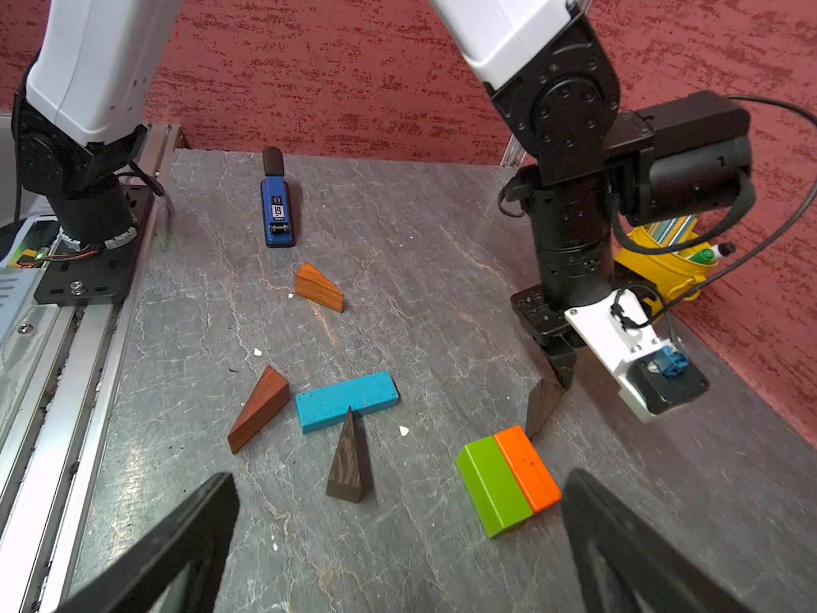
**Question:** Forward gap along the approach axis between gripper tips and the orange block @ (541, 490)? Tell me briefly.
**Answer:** 4.7 inches.

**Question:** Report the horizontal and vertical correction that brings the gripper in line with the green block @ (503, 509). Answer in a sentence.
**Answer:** Slide 3.2 inches right and 6.3 inches down.

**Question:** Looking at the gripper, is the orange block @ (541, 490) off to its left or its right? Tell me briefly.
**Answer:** Right, judging by the image.

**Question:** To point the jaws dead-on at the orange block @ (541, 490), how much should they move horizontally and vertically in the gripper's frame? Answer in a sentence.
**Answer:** The alignment correction needed for the orange block @ (541, 490) in the gripper's frame is 4.5 inches right and 6.3 inches down.

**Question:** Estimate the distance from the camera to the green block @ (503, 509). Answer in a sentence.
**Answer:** The green block @ (503, 509) sits about 10.2 inches away.

